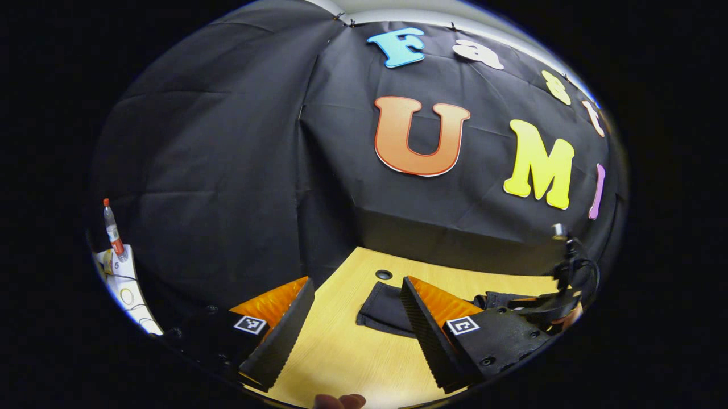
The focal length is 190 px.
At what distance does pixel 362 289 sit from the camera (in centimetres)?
44.9

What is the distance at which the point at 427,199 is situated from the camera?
562mm

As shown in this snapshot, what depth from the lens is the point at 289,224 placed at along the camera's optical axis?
25.49 inches

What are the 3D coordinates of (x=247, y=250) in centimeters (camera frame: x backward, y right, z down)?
(-52.3, -39.9, 16.7)

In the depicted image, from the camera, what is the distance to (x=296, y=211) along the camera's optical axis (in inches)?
25.93

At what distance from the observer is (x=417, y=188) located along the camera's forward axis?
565mm

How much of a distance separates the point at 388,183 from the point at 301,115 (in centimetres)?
44.4

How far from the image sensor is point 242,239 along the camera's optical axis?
0.501m

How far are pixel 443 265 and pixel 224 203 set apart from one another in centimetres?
79.6

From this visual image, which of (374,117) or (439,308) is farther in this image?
(374,117)

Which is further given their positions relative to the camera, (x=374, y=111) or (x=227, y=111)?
(x=374, y=111)

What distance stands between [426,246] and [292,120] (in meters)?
0.710

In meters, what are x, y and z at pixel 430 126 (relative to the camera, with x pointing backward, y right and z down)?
(-0.513, 0.221, -0.300)

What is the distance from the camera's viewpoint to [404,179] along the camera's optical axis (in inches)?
22.43

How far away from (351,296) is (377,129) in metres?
0.585

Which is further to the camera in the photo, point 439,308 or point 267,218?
point 267,218

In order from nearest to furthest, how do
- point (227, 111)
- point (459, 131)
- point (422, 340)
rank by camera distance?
point (422, 340)
point (227, 111)
point (459, 131)

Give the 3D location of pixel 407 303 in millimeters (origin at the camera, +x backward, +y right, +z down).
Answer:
(-119, 34, 84)

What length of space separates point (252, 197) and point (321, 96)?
1.578 feet

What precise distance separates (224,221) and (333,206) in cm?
39.5

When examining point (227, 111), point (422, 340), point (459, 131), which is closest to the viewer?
point (422, 340)

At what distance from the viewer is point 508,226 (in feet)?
1.591

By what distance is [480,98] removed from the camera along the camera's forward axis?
430mm
